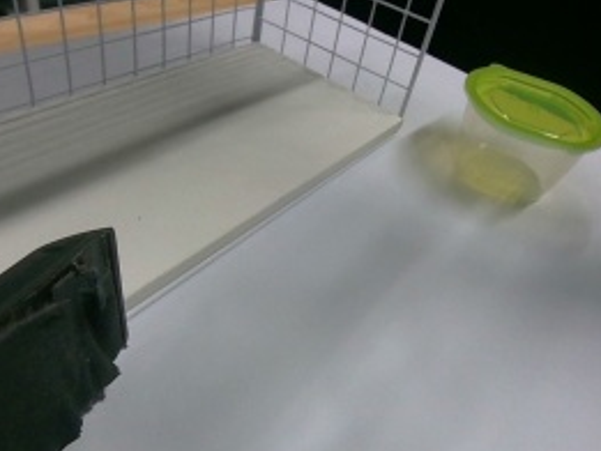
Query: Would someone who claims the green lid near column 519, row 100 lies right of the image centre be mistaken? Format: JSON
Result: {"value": "no"}
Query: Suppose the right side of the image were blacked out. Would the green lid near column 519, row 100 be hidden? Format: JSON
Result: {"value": "yes"}
